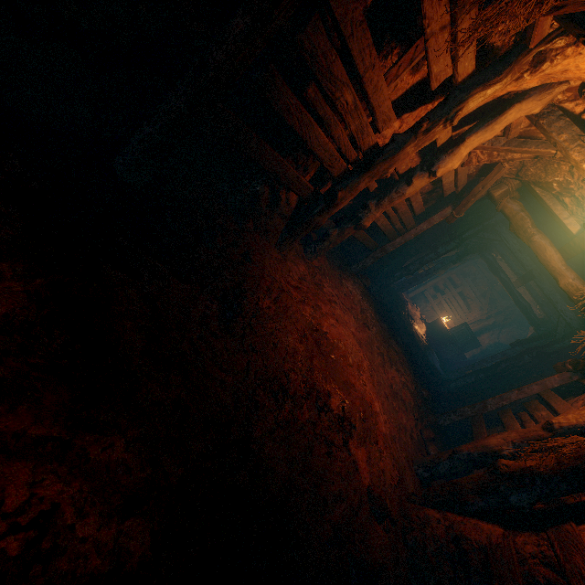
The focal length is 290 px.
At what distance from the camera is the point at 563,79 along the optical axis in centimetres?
397

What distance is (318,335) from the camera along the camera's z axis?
14.0 ft

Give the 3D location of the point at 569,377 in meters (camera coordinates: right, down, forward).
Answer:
(5.39, 1.64, 5.68)

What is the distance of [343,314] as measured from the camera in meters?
5.77

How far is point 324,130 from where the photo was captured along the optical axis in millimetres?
3730

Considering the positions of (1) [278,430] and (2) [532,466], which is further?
(2) [532,466]

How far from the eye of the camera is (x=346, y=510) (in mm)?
2719

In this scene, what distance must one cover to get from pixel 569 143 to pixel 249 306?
511 cm

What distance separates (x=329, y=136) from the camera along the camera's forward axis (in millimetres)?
3615

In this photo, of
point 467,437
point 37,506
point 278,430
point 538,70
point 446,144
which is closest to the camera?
point 37,506

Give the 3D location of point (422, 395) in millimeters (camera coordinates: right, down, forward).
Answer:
(3162, 2497, 7102)

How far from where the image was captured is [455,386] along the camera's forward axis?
963 centimetres

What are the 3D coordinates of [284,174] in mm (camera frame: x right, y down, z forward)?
(-99, -1510, 3732)

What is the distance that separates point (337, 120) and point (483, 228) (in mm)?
8586

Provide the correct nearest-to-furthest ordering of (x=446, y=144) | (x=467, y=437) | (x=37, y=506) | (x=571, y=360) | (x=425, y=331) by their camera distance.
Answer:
(x=37, y=506)
(x=446, y=144)
(x=571, y=360)
(x=467, y=437)
(x=425, y=331)

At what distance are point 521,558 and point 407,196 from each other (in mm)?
4665

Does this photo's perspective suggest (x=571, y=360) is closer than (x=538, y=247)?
Yes

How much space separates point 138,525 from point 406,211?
6.77 metres

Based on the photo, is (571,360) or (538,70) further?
(571,360)

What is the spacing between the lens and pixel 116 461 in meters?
1.29

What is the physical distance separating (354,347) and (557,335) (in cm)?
851

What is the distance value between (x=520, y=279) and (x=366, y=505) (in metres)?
10.6

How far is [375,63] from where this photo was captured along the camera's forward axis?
9.43 feet
